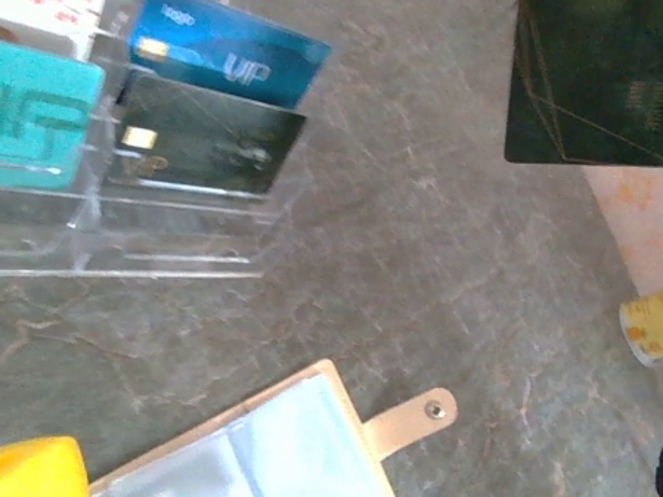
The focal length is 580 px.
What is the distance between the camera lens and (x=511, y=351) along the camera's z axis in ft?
1.454

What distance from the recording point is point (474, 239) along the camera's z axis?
476 millimetres

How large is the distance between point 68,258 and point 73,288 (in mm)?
13

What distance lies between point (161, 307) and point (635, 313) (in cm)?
51.2

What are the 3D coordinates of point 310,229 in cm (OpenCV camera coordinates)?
(-1.2, -1.2, 35.7)

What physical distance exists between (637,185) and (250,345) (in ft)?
2.009

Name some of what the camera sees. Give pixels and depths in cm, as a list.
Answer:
- dark card (607, 40): 14.2 cm

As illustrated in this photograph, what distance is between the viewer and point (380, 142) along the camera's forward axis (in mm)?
444

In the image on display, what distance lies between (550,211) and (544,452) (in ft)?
0.893

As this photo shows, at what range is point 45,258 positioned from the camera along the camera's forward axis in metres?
0.248

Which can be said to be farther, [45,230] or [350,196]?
[350,196]

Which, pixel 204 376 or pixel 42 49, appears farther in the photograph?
pixel 204 376

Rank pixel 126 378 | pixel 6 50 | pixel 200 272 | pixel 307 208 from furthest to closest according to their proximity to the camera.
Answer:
pixel 307 208
pixel 200 272
pixel 126 378
pixel 6 50

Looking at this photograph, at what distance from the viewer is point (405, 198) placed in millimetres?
436

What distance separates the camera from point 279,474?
268 millimetres

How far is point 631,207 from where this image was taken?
0.718 metres

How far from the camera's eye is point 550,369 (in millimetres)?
470

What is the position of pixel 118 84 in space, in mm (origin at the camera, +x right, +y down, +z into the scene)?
(-83, -64, 230)
